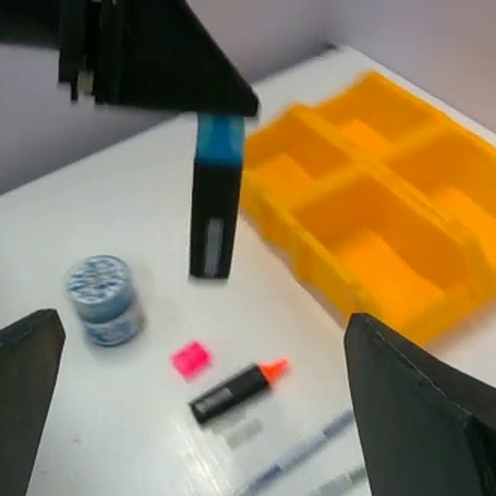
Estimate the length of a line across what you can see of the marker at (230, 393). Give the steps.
Real size ≈ 10.0 cm
Endpoints: (194, 413), (288, 362)
Size in the image = sqrt((288 - 194)^2 + (413 - 362)^2) = 107 px
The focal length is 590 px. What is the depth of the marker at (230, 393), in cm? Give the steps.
Distance = focal length * real size / size in the image = 590 * 10.0 / 107 = 55.1 cm
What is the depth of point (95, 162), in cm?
81.6
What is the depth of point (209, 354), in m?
0.579
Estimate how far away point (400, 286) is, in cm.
60.3
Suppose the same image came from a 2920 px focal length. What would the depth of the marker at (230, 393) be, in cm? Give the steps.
Distance = focal length * real size / size in the image = 2920 * 10.0 / 107 = 272.9 cm
